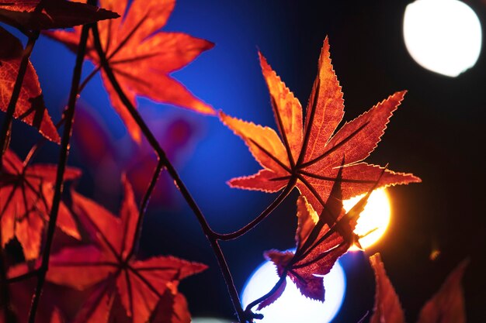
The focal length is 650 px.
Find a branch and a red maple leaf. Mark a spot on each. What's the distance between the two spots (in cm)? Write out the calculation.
Branch: pixel (175, 178), depth ≈ 20.6 cm
Red maple leaf: pixel (316, 140), depth ≈ 21.2 cm
Difference in the image plane ≈ 4.7 cm
Depth difference = 21.2 − 20.6 = 0.6 cm
Straight-line distance = √(difference in the image plane² + depth difference²) = √(4.7² + 0.6²) = 4.7 cm
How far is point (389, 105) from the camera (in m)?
0.20
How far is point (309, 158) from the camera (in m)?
0.22
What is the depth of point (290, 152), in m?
0.22
